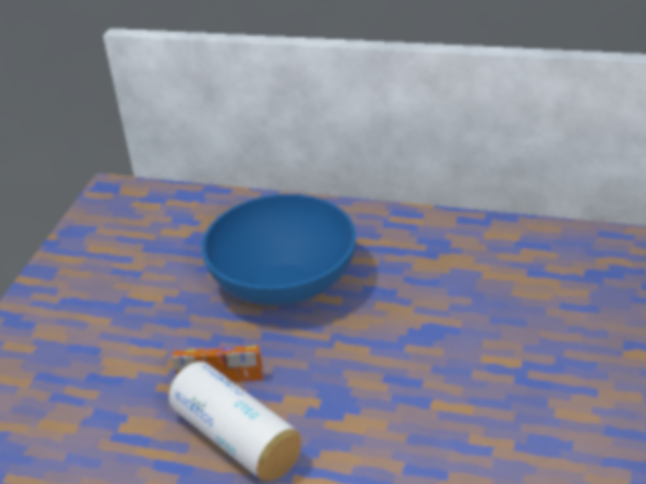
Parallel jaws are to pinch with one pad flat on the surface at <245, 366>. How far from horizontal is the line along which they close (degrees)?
0
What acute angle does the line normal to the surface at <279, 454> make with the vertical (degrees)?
89
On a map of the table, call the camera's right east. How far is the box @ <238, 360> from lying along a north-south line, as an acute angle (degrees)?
88
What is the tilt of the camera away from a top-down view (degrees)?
53
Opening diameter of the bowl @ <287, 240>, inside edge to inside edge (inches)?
6
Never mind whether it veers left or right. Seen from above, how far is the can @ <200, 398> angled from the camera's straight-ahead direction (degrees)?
42
